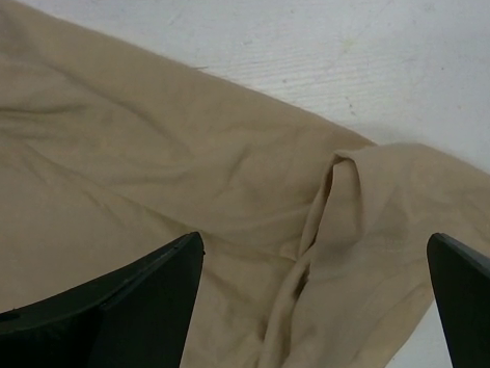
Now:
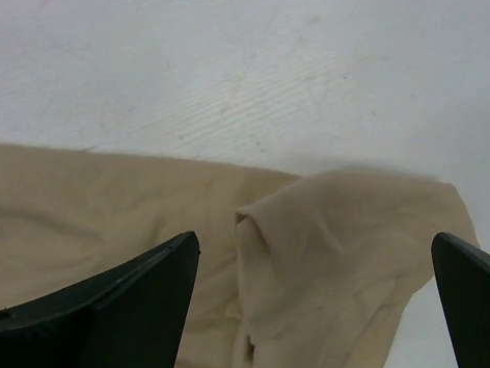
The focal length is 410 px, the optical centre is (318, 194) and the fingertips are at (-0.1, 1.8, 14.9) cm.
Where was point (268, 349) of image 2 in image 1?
[319, 290]
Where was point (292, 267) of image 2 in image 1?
[371, 217]
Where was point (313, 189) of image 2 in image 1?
[405, 153]
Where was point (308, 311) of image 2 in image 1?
[363, 266]
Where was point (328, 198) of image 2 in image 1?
[415, 165]
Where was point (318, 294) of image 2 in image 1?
[377, 252]
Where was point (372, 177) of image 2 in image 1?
[450, 160]
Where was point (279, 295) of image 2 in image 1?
[350, 241]
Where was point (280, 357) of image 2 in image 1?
[328, 300]
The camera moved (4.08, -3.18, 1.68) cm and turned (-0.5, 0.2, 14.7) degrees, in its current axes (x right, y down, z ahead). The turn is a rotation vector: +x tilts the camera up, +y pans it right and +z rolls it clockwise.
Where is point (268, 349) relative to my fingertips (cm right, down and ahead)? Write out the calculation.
In image 1: (319, 290)
Lens distortion: small
Corrected for the turn = (319, 290) rotated by (0.5, -0.2, -14.7) degrees = (341, 283)
Shift in x = 341 - 268 = 73 px
Pixels from centre = 341 - 318 = 23 px
Depth = (focal length · move right - pixels from centre · move ahead) / shift = (410 · 4.08 - 23 · 1.68) / 73 = (1672.8 - 38.64) / 73 = 1634.16 / 73 = 22.4 cm
Right of the camera = (x - centre x) · depth / focal length = (268 - 318) · 22.4 / 410 = -2.7 cm
Down from the camera = (y - centre y) · depth / focal length = (349 - 194) · 22.4 / 410 = 8.5 cm
Offset = (right, down, depth) - fingertips = (-2.7, 8.5, 22.4) - (-0.1, 1.8, 14.9) = (-2.6, 6.7, 7.5) cm
If I closed now, would that point be between the fingertips? no
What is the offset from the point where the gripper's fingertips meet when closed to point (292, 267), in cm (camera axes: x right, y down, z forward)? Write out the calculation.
In image 1: (371, 217)
Lens distortion: small
Corrected for the turn = (371, 217) rotated by (0.5, -0.2, -14.7) degrees = (373, 199)
Shift in x = 373 - 292 = 81 px
Pixels from centre = 373 - 318 = 55 px
Depth = (focal length · move right - pixels from centre · move ahead) / shift = (410 · 4.08 - 55 · 1.68) / 81 = (1672.8 - 92.4) / 81 = 1580.4 / 81 = 19.5 cm
Right of the camera = (x - centre x) · depth / focal length = (292 - 318) · 19.5 / 410 = -1.2 cm
Down from the camera = (y - centre y) · depth / focal length = (267 - 194) · 19.5 / 410 = 3.5 cm
Offset = (right, down, depth) - fingertips = (-1.2, 3.5, 19.5) - (-0.1, 1.8, 14.9) = (-1.1, 1.7, 4.6) cm
If I closed now, would that point be between the fingertips? no
